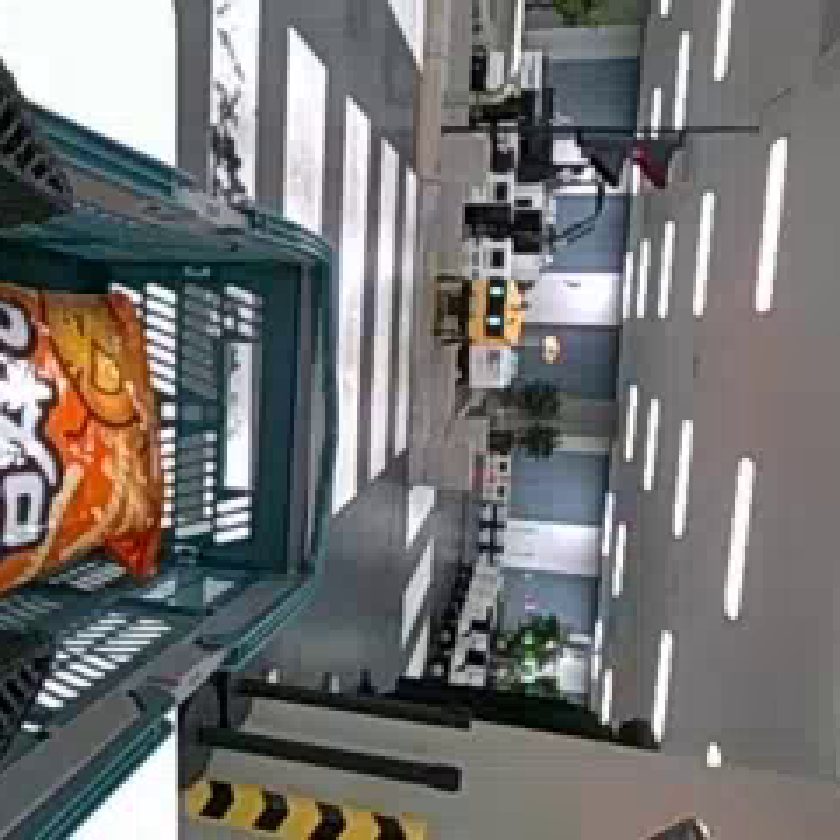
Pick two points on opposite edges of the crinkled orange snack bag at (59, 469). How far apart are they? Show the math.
True size: about 12.8 cm
Endpoints: (59, 295), (59, 568)
Size in the image = 568 - 295 = 273 px
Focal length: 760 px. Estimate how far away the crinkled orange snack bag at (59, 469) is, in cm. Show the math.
Distance = focal length * true size / size in the image = 760 * 12.8 / 273 = 35.6 cm
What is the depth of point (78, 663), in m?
0.30
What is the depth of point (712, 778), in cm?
259.7
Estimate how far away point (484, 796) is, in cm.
254.2
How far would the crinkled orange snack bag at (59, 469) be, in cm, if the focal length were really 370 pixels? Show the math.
Distance = focal length * true size / size in the image = 370 * 12.8 / 273 = 17.3 cm
